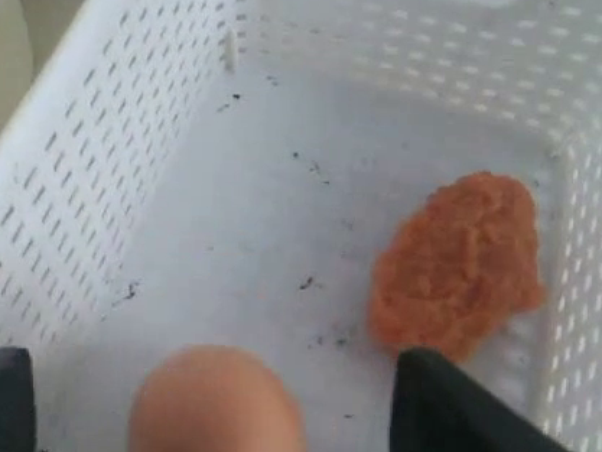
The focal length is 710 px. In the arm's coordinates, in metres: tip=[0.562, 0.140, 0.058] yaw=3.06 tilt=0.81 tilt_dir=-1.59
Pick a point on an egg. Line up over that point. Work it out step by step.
Egg: at (217, 439)
Where the gripper would land: (224, 432)
Offset right in the picture ≈ -0.002 m
Offset up in the picture ≈ -0.001 m
Picture right, in the arm's axes = (cos(yaw), sin(yaw)) = (cos(3.06), sin(3.06)) = (-0.997, 0.082)
Picture up, in the arm's axes = (-sin(yaw), cos(yaw)) = (-0.082, -0.997)
Move = offset right × picture right + offset up × picture up = -0.002 × (-0.997, 0.082) + (-0.001) × (-0.082, -0.997) = (0.002, 0.001) m
New position = tip + move = (0.562, 0.140) + (0.002, 0.001) = (0.564, 0.141) m
Distance to move = √(0.002² + 0.001²) = 0.002 m
Lined up to begin with (within 0.02 m)? 0.002 < 0.02, so yes
